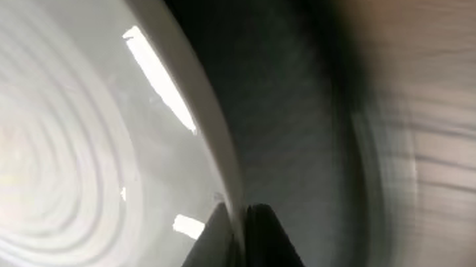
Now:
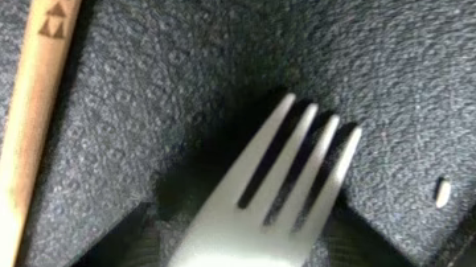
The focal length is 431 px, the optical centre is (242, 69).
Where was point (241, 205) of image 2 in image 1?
out of view
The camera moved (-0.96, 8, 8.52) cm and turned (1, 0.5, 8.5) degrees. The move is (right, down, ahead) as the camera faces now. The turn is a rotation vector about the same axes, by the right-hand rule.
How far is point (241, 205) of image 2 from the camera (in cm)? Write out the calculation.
In image 1: out of view, so can't triangulate
Estimated depth ≈ 8.8 cm
